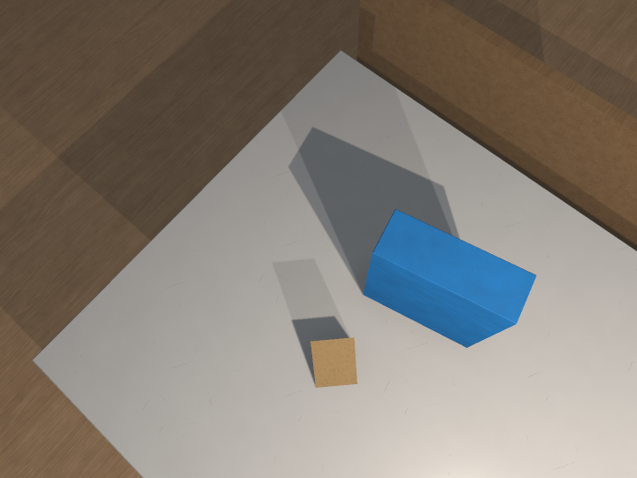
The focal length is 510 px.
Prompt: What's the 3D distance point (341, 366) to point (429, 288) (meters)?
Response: 0.213 metres

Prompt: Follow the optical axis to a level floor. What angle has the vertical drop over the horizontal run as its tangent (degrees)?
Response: 71 deg

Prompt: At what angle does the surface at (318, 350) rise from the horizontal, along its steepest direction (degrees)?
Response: 46 deg

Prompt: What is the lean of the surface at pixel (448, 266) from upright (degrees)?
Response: 90 deg

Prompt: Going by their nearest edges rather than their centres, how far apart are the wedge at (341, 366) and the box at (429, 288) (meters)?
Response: 0.073 metres

